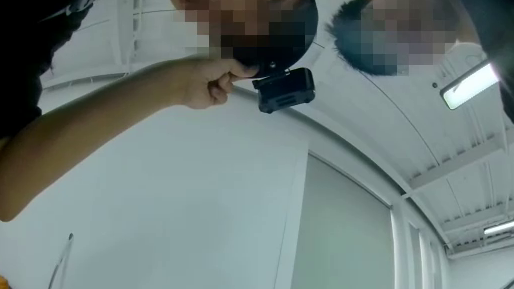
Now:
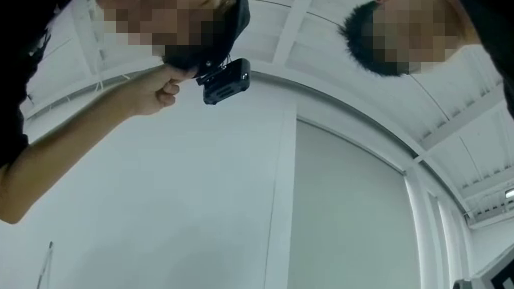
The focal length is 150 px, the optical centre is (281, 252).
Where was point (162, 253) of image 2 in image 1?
[196, 262]
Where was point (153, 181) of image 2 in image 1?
[188, 197]
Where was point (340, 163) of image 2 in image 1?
[337, 196]
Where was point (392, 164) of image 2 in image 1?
[381, 199]
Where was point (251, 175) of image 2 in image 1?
[269, 206]
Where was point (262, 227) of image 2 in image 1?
[274, 250]
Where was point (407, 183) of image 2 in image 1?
[392, 216]
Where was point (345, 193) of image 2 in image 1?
[337, 223]
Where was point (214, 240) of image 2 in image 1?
[238, 256]
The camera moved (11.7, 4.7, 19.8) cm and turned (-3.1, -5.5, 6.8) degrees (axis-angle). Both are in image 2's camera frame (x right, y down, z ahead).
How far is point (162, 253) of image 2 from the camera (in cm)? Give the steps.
Match in image 1: (196, 262)
Lens distortion: too large to triangulate
Estimated depth ≈ 47.1 cm
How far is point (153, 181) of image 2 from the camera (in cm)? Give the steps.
Match in image 1: (188, 197)
Lens distortion: too large to triangulate
Estimated depth ≈ 50.1 cm
